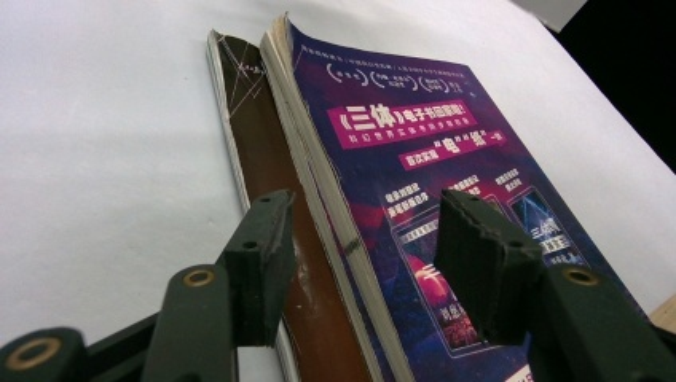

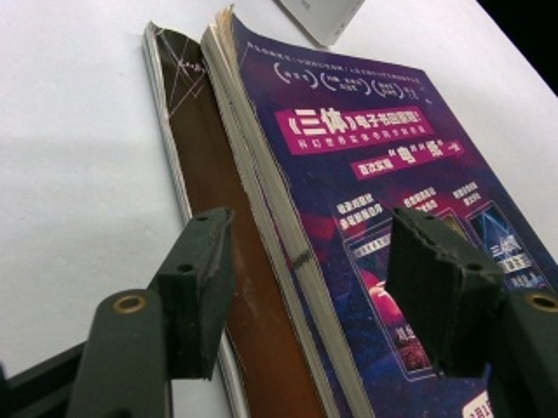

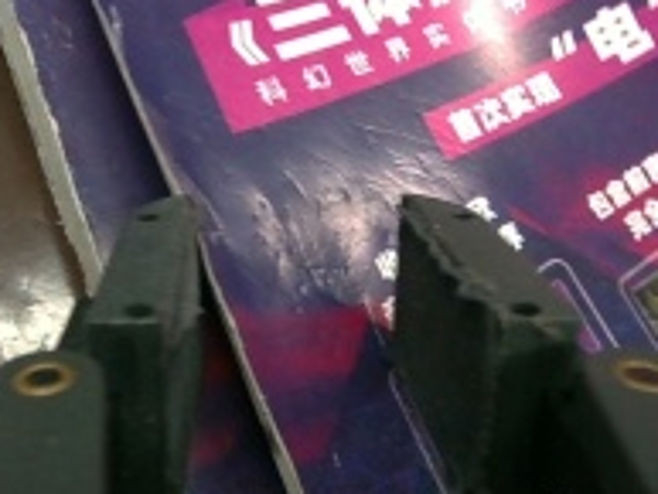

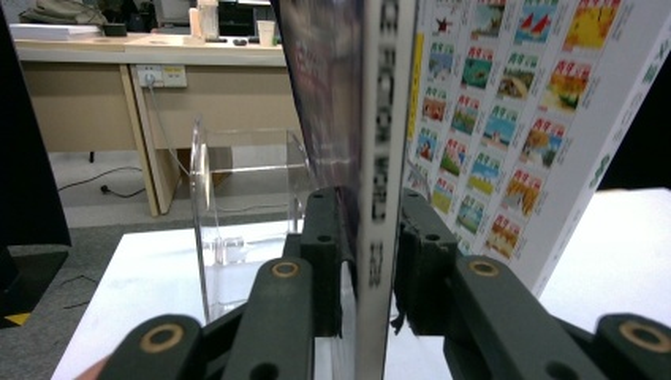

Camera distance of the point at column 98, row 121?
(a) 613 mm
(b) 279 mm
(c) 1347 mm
(c) 1347 mm
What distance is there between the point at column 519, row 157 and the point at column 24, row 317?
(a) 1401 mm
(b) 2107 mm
(a) 1401 mm
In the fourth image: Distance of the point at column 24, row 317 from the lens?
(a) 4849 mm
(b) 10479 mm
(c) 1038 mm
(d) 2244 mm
(c) 1038 mm
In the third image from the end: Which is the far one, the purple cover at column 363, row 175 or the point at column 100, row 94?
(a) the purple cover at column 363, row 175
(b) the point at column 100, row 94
(a) the purple cover at column 363, row 175
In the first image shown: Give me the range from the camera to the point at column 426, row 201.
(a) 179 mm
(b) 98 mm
(a) 179 mm
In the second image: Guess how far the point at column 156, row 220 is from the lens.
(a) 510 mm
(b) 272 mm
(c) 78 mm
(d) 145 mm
(d) 145 mm
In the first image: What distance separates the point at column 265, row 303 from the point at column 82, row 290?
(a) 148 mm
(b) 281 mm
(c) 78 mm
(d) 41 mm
(c) 78 mm
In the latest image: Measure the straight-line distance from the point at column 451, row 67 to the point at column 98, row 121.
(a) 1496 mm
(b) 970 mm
(a) 1496 mm
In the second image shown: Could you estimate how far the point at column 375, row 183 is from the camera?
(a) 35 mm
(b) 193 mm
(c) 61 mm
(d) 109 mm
(b) 193 mm
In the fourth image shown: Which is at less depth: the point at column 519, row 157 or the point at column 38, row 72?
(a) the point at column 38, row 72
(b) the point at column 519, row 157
(b) the point at column 519, row 157
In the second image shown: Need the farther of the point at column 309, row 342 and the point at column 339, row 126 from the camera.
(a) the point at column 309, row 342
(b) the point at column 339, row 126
(b) the point at column 339, row 126
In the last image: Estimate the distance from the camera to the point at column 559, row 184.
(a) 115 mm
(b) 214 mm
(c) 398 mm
(b) 214 mm
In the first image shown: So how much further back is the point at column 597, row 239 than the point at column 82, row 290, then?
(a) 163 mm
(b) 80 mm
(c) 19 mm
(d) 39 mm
(a) 163 mm
